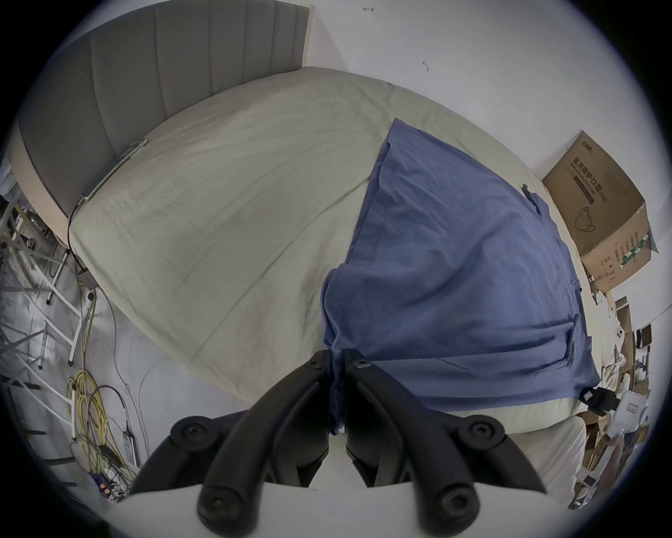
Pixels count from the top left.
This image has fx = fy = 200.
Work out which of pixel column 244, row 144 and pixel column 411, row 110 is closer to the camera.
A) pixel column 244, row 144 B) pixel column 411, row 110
A
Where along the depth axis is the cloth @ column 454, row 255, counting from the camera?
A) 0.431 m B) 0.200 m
B
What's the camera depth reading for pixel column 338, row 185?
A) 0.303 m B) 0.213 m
B
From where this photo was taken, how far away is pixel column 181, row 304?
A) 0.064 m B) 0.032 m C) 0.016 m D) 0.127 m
D
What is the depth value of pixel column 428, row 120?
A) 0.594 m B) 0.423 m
B
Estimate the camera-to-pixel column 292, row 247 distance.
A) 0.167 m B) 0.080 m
A
